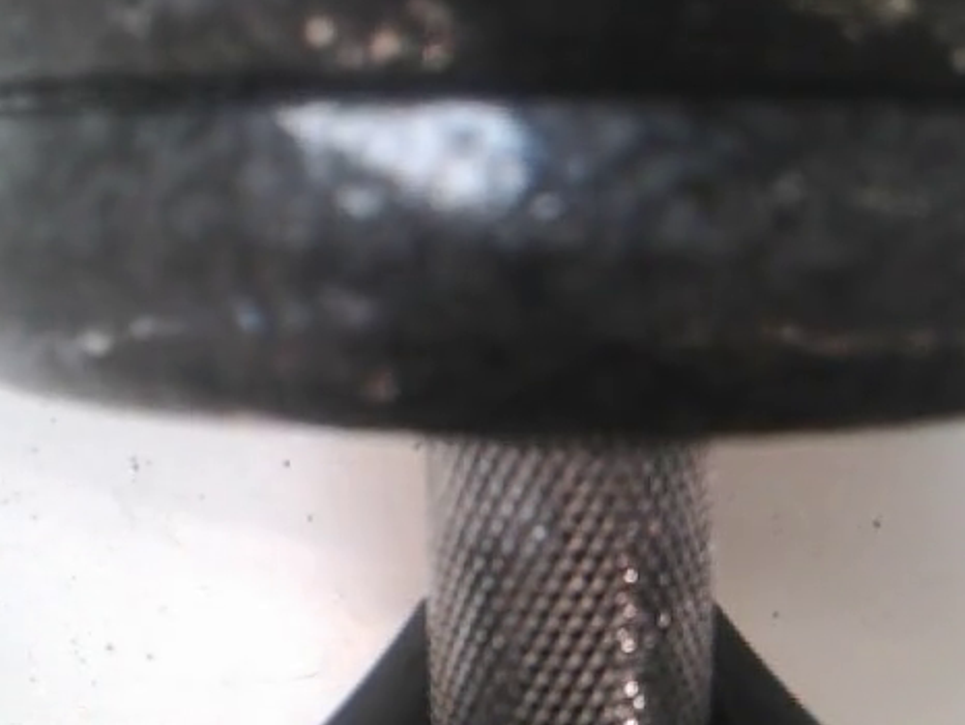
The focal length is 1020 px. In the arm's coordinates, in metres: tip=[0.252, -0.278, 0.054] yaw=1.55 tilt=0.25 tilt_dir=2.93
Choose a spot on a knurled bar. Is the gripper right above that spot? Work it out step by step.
Knurled bar: pixel (568, 568)
Going straight down, the gripper lands at: (565, 669)
Gap right in the picture ≈ -0.002 m
Gap up in the picture ≈ 0.024 m
Picture right, in the arm's axes = (cos(yaw), sin(yaw)) = (cos(1.55), sin(1.55)) = (0.021, 1.000)
Picture up, in the arm's axes = (-sin(yaw), cos(yaw)) = (-1.000, 0.021)
Move = gap right × picture right + gap up × picture up = -0.002 × (0.021, 1.000) + 0.024 × (-1.000, 0.021) = (-0.024, -0.001) m
New position = tip + move = (0.252, -0.278) + (-0.024, -0.001) = (0.228, -0.279) m
Length of the move = √((-0.024)² + (-0.001)²) = 0.024 m
Lined up (within 0.02 m)? 0.024 ≥ 0.02, so no
